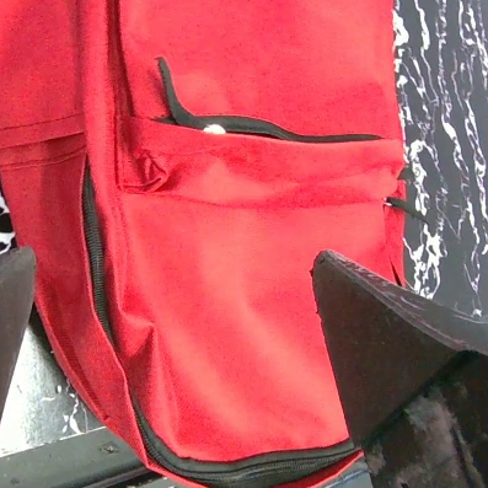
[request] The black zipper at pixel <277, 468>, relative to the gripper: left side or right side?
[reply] right
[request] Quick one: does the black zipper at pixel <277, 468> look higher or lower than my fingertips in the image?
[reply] lower
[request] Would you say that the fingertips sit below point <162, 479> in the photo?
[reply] no
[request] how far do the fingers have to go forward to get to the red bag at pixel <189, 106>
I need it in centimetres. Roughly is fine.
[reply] 11
